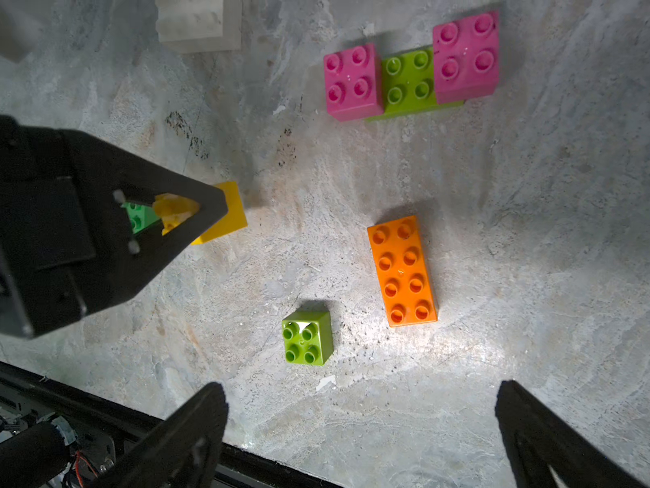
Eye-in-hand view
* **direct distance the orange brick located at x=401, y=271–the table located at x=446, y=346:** 0.063 m
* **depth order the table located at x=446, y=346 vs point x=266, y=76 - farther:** Point x=266, y=76
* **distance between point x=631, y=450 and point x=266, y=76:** 0.340 m
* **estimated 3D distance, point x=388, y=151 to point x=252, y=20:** 0.146 m
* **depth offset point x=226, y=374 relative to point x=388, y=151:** 0.083 m
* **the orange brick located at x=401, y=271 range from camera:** 0.172 m
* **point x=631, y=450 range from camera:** 0.147 m
